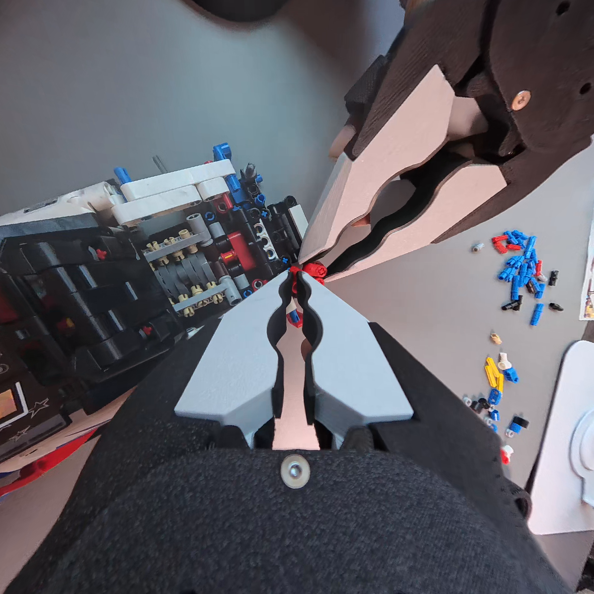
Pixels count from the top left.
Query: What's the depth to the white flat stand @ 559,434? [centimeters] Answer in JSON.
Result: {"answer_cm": 28.2}
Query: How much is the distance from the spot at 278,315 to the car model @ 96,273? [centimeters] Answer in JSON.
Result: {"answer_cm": 6.7}
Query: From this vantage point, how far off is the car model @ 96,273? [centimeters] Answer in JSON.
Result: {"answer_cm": 8.8}
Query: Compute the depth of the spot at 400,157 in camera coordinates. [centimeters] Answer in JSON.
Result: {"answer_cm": 10.8}
